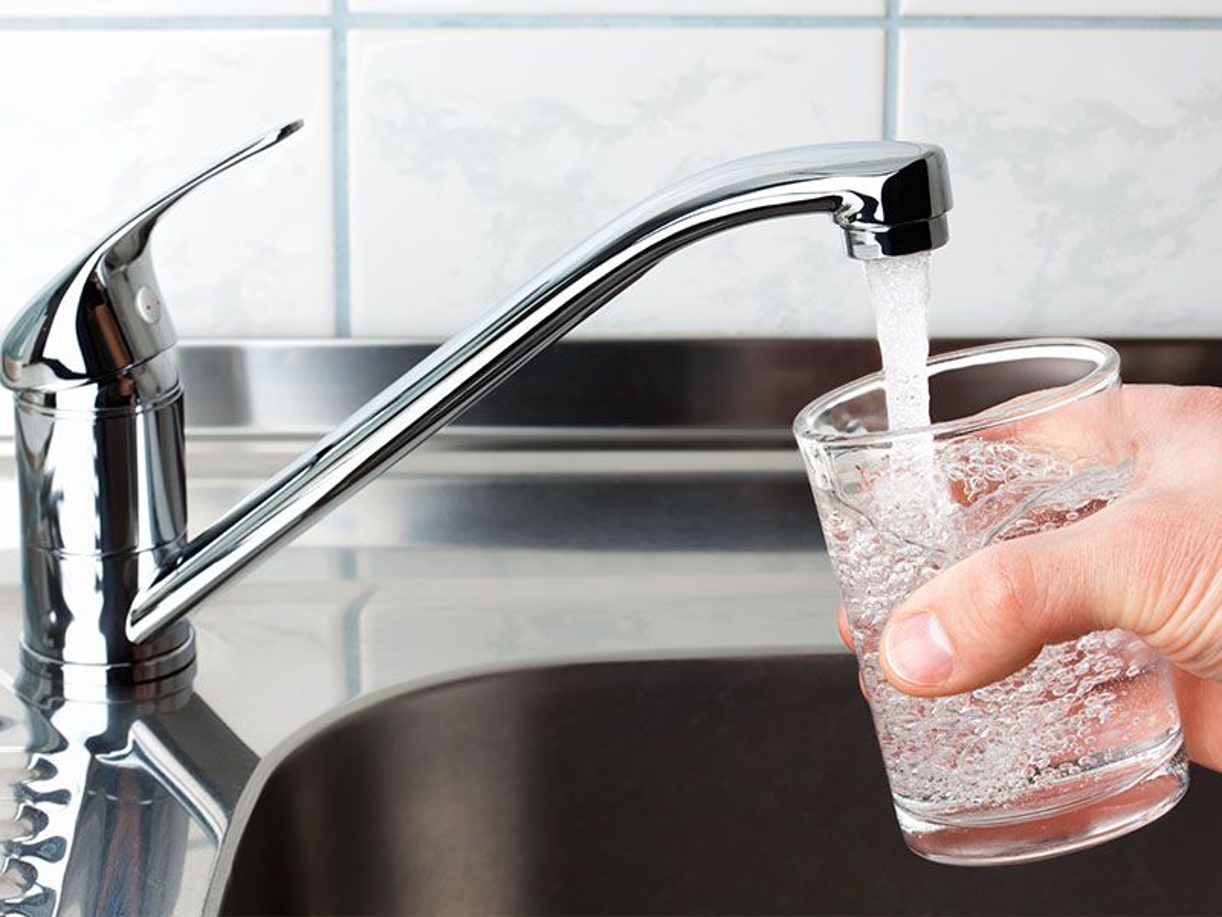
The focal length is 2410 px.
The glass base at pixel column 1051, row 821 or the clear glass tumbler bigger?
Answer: The clear glass tumbler
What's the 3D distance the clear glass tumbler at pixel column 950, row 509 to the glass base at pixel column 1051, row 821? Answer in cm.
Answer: 7.1 centimeters
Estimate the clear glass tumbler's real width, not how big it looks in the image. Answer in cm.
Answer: 6.1 centimeters
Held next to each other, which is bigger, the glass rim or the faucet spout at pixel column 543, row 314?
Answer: The faucet spout
